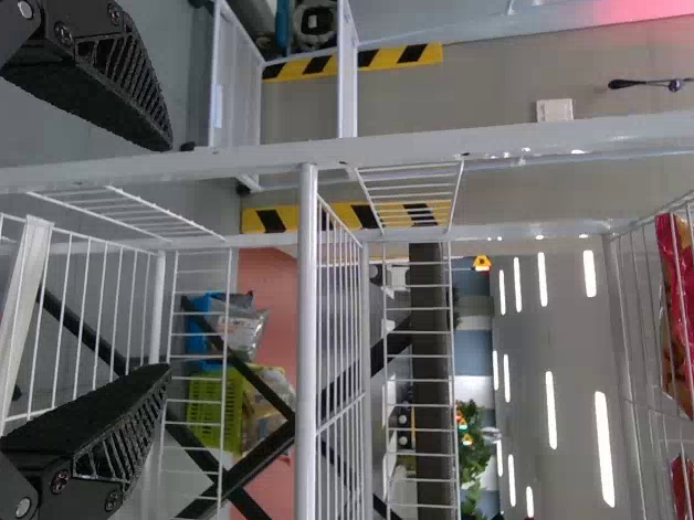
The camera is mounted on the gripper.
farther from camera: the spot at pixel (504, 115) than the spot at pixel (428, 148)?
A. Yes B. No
A

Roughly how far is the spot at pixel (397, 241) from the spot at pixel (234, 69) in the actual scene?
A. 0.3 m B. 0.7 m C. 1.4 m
C

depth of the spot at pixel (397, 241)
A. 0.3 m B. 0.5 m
B

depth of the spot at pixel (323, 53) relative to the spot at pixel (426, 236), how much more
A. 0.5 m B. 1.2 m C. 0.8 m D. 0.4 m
B

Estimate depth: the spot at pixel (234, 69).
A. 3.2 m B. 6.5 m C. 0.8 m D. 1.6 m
D

